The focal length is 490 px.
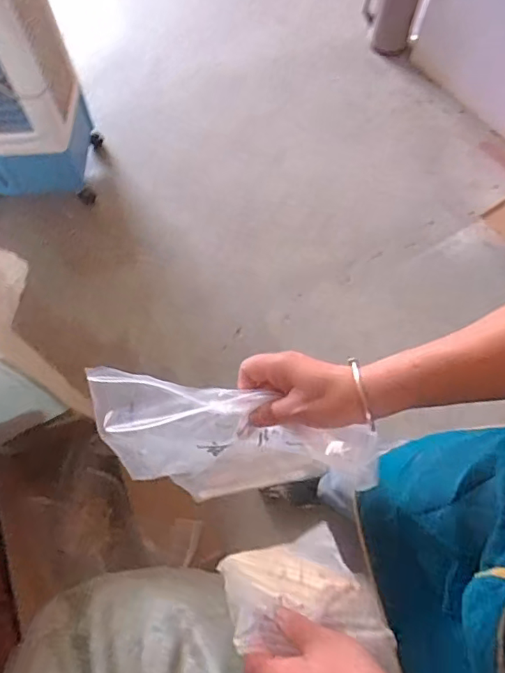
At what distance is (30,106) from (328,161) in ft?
3.584

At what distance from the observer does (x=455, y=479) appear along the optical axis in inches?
25.88

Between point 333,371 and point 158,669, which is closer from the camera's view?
point 333,371

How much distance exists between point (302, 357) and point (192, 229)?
1263mm

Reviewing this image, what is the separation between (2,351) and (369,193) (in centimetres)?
140.9

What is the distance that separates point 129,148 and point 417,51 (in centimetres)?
144.6

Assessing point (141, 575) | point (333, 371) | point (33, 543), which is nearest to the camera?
point (333, 371)

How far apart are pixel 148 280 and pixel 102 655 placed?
1.013 metres

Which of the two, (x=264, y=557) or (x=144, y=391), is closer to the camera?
(x=144, y=391)

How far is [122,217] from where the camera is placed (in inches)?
69.29

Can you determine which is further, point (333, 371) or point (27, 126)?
point (27, 126)

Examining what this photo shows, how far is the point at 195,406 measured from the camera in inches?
20.01

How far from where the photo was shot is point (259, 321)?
1538mm

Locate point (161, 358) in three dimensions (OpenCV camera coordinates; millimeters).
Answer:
(-282, 40, 1511)

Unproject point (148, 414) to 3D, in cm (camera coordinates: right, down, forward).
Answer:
(-10.9, 7.0, 52.3)

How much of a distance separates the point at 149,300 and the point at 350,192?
0.830 m

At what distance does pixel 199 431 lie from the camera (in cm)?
53.4

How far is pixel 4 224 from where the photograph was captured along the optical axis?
5.281ft

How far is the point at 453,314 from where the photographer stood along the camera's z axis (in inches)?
61.68

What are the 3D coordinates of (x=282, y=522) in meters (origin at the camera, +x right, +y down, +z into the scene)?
(0.055, 0.385, 1.233)

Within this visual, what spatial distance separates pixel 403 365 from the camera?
463mm

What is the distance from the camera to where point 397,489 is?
2.514 ft

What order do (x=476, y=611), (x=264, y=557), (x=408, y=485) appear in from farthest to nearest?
(x=408, y=485) → (x=264, y=557) → (x=476, y=611)
